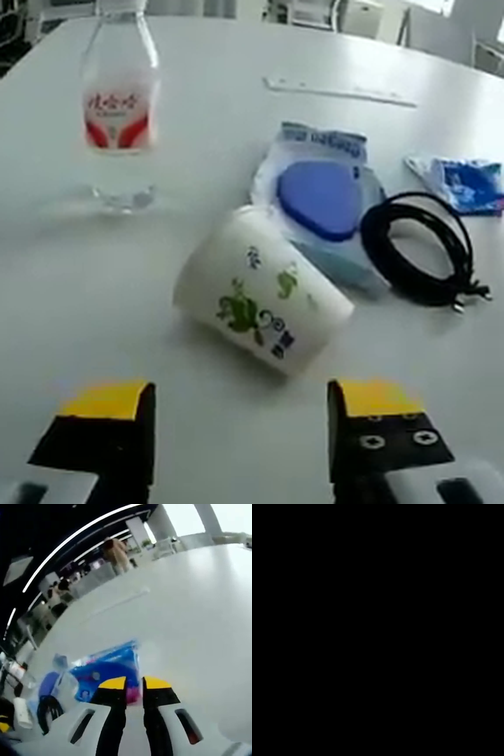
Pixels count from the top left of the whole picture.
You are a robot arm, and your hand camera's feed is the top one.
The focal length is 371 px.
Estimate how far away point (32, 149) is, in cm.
33.7
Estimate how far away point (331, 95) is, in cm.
56.0
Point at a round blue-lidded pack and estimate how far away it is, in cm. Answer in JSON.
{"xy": [322, 202], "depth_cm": 30.6}
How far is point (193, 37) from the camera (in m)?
0.746
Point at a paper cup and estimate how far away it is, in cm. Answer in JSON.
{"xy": [261, 291], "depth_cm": 17.7}
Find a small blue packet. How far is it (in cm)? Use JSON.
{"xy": [469, 181], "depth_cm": 38.6}
